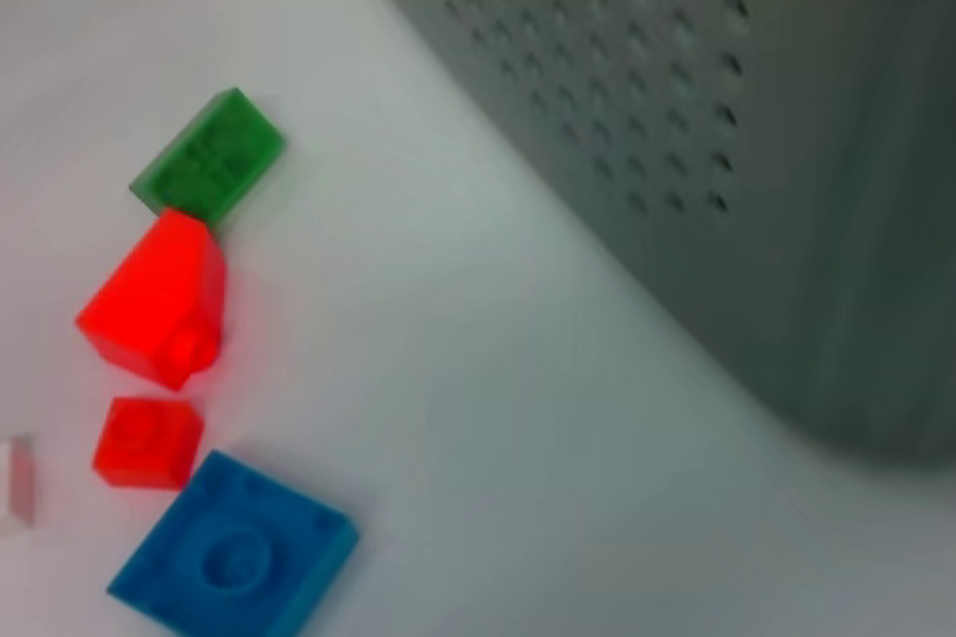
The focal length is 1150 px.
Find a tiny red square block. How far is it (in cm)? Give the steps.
Pixel: (149, 443)
Edges: (144, 486), (151, 401)
Apparent size = sqrt((151 - 144)**2 + (486 - 401)**2) = 85 px
True size ~ 1.7 cm
Depth = focal length * true size / apparent size = 1150 * 1.7 / 85 = 23.0 cm
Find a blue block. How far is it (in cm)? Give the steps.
Pixel: (232, 569)
Edges: (187, 636), (283, 486)
Apparent size = sqrt((283 - 187)**2 + (636 - 486)**2) = 178 px
True size ~ 3.1 cm
Depth = focal length * true size / apparent size = 1150 * 3.1 / 178 = 20.0 cm
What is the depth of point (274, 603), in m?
0.205
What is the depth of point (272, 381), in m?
0.238
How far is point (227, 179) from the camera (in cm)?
25.6
